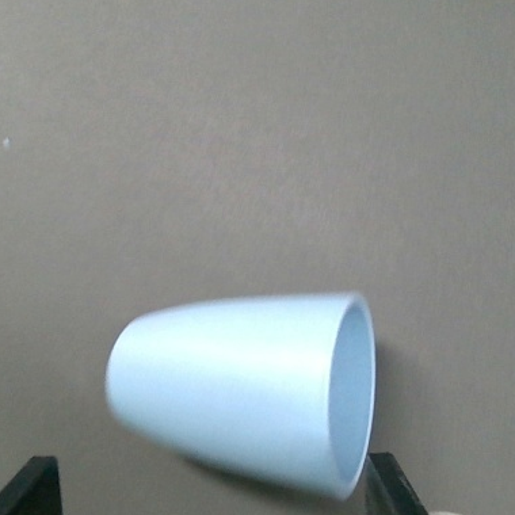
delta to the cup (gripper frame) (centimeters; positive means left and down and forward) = (-1, -2, +4)
